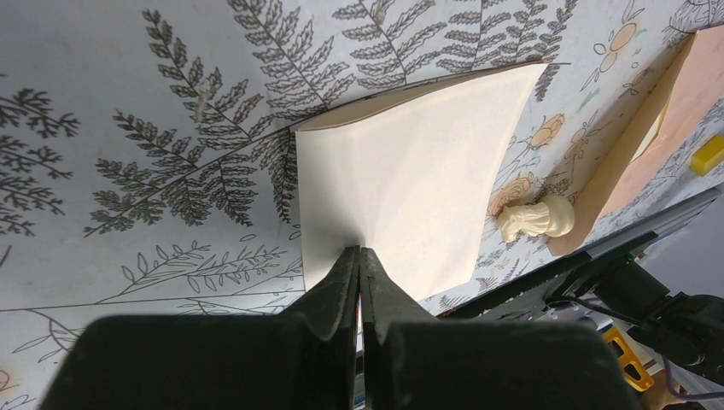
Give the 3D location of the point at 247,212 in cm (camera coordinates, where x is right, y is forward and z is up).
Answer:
(-3.4, 10.7, -0.1)

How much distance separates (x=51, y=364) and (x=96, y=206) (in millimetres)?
63

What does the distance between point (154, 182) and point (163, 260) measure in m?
0.028

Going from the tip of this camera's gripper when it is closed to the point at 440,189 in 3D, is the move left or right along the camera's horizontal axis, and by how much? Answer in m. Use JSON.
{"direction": "right", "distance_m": 0.034}

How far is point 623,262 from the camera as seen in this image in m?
0.446

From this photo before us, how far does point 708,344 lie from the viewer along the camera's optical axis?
14.41 inches

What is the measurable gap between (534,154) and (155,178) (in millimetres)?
158

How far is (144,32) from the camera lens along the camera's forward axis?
6.6 centimetres

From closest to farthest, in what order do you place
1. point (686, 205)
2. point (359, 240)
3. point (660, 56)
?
point (359, 240) < point (660, 56) < point (686, 205)

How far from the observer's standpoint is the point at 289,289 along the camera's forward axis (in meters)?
0.146

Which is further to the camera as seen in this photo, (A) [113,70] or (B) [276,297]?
(B) [276,297]

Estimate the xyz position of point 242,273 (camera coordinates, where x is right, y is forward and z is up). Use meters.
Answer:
(-0.041, 0.125, -0.022)

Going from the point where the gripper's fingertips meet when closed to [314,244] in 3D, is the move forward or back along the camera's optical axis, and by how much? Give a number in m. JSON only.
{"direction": "back", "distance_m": 0.019}

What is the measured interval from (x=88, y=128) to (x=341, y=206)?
0.233 feet

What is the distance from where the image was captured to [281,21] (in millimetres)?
76

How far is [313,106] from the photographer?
9.4cm

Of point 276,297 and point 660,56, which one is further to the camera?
point 660,56

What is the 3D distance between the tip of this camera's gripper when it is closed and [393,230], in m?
0.018

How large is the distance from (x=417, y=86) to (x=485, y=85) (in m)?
0.028

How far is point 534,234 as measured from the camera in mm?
208

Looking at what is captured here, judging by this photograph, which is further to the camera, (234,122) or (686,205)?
(686,205)

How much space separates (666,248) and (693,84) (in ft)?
2.040

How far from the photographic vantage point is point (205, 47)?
0.237 ft

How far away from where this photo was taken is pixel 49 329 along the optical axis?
0.100 meters

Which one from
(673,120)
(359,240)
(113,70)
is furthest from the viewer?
(673,120)

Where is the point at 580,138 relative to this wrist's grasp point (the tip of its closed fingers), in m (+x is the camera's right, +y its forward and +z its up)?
(0.114, 0.039, 0.055)

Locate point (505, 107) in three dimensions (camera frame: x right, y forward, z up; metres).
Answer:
(0.052, 0.135, 0.037)
